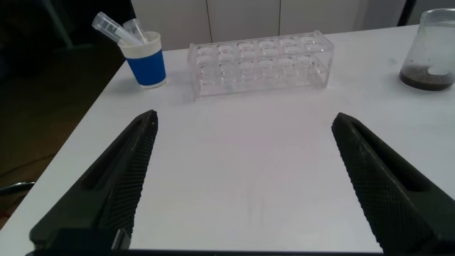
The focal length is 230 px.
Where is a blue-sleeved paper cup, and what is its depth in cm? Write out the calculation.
Position in the image: (143, 55)
Edges: (141, 45), (156, 87)
Size in pixels = √((156 - 141)² + (87 - 45)²) = 45 px
True size ≈ 8.6 cm
Depth = focal length · true size / size in pixels = 230 · 8.6 / 45 = 44.0 cm
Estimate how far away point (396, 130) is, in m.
0.313
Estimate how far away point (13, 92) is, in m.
2.267
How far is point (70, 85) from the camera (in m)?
2.256
